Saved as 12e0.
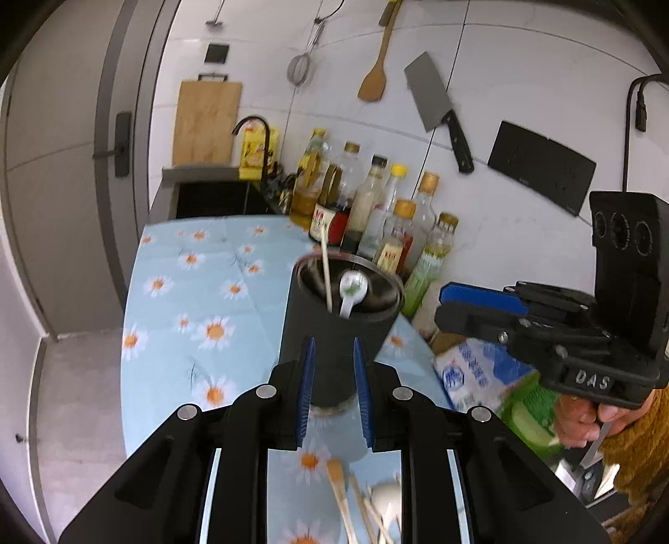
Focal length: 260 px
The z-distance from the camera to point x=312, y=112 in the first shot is 31.0 in.
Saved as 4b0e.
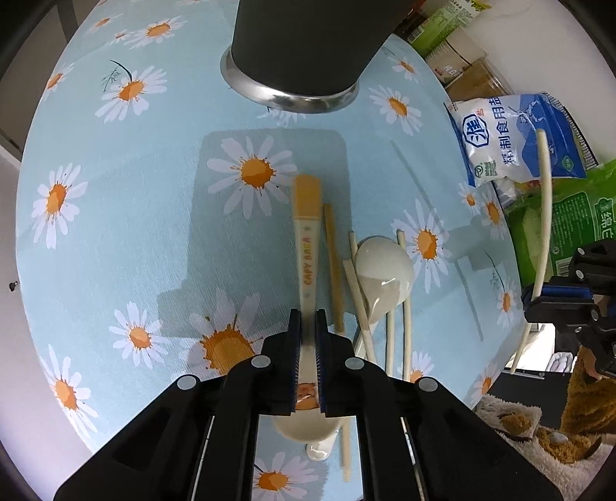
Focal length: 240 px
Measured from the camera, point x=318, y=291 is 5.4 in away.
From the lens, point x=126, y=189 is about 4.2 in away.
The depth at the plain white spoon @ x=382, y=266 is 5.3 in.
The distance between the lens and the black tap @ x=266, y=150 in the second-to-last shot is 34.9 in.
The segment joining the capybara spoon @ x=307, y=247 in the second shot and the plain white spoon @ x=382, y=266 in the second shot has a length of 1.8 in.
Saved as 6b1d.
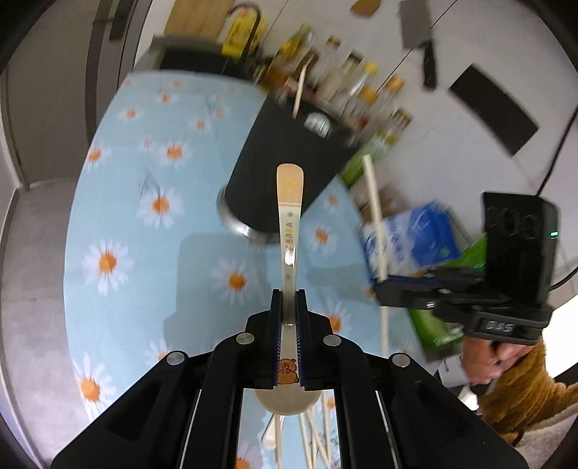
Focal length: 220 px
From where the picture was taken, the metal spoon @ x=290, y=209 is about 5.1 in away.
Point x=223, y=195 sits 11.1 in from the camera.
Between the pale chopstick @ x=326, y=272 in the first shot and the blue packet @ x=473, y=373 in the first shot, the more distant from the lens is the blue packet.
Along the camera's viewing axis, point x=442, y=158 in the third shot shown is 12.7 in out.
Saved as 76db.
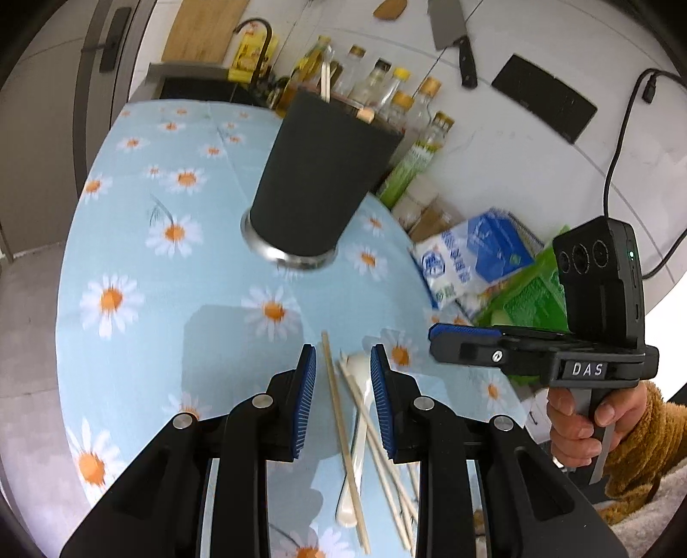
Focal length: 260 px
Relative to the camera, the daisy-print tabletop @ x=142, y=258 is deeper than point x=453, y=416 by 4.7 in.
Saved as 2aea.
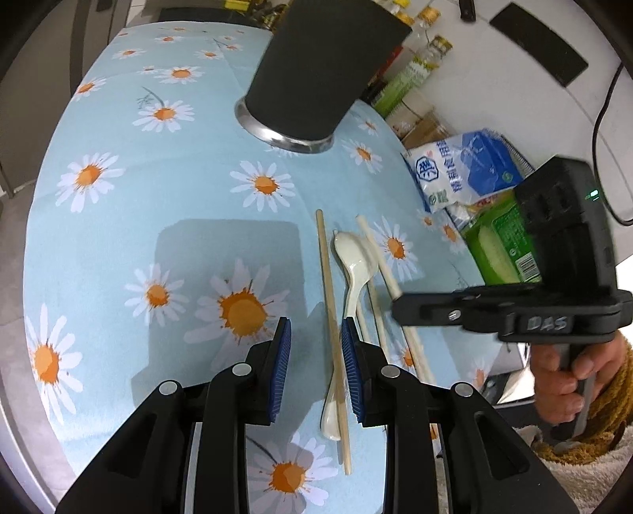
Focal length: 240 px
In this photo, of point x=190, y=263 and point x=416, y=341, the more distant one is point x=416, y=341.
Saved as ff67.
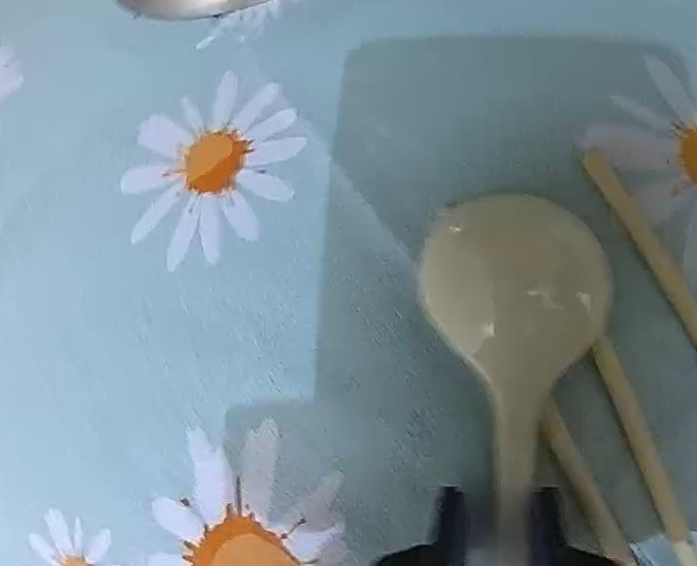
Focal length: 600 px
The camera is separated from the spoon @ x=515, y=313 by 4.7 in.
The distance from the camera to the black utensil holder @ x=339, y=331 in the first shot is 8.0 in.
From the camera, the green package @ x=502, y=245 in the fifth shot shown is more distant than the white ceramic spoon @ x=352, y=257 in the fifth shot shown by 3.9 in.
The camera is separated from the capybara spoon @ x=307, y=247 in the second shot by 4.9 in.
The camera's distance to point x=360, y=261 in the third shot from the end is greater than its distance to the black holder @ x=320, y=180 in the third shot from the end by 4.8 in.
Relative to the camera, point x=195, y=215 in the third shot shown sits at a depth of 10.2 in.
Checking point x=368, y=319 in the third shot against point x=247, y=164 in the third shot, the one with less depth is point x=247, y=164 in the third shot.
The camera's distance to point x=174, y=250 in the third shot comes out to 8.8 in.
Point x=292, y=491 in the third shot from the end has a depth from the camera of 5.5 in.
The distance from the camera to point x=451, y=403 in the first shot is 12.9 in.
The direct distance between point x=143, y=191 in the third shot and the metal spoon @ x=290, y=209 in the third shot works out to 8.7 in.
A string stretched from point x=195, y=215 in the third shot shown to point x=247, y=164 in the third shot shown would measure 3.8 in.
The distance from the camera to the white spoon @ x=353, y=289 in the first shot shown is 11.4 in.
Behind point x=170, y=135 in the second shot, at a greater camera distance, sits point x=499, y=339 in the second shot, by 3.0 in.
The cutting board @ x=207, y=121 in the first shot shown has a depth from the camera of 31.4 in.
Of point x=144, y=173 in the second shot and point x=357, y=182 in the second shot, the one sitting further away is point x=357, y=182 in the second shot.
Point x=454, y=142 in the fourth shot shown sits 15.5 in from the camera.
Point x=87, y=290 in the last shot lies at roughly 6.3 in from the camera.
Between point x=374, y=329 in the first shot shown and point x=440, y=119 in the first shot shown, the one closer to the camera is point x=374, y=329 in the first shot shown.
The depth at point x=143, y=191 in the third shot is 9.3 in.
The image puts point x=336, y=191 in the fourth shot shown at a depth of 8.6 in.
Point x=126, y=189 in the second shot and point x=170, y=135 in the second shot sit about 1.7 in from each other.
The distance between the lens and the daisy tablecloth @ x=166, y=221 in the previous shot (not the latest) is 5.3 in.
